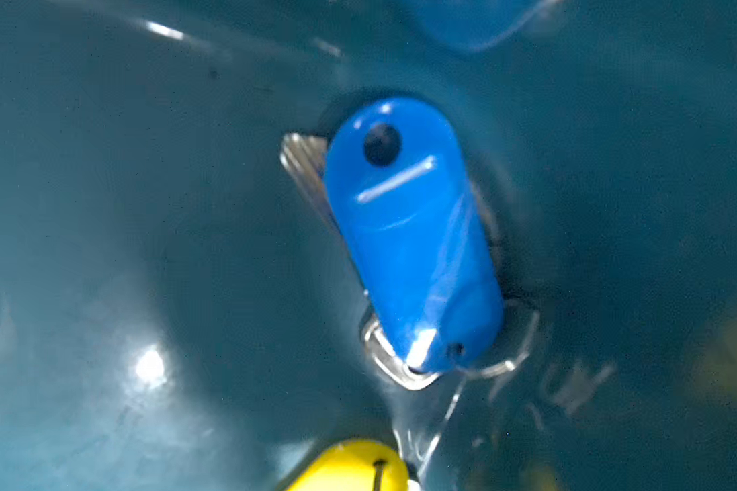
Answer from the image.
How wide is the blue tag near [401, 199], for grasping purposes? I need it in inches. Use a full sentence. The true width of the blue tag near [401, 199] is 0.9 in.
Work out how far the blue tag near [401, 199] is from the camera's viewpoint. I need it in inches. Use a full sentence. Relative to the camera, the blue tag near [401, 199] sits at a depth of 3.0 in.
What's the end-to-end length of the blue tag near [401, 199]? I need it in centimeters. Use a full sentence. Tip to tip, the blue tag near [401, 199] measures about 5.2 cm.
